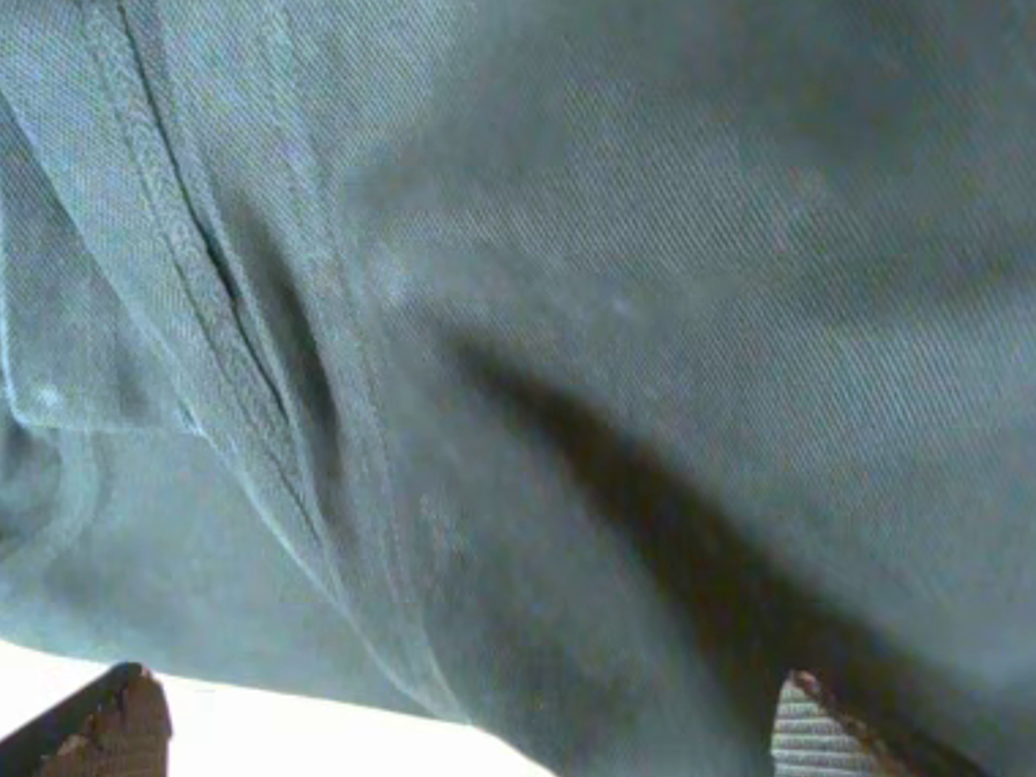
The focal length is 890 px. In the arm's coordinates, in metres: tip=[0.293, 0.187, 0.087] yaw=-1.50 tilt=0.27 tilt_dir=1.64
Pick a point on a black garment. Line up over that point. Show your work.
Black garment: at (505, 317)
Spot straight below the gripper: (576, 434)
Offset right in the picture ≈ -0.014 m
Offset up in the picture ≈ 0.021 m
Picture right, in the arm's axes = (cos(yaw), sin(yaw)) = (cos(-1.50), sin(-1.50)) = (0.071, -0.997)
Picture up, in the arm's axes = (-sin(yaw), cos(yaw)) = (0.997, 0.071)
Move = offset right × picture right + offset up × picture up = -0.014 × (0.071, -0.997) + 0.021 × (0.997, 0.071) = (0.020, 0.015) m
New position = tip + move = (0.293, 0.187) + (0.020, 0.015) = (0.313, 0.202) m
Length of the move = √(0.020² + 0.015²) = 0.025 m
Lined up before the move (within 0.02 m)? 0.025 ≥ 0.02, so no
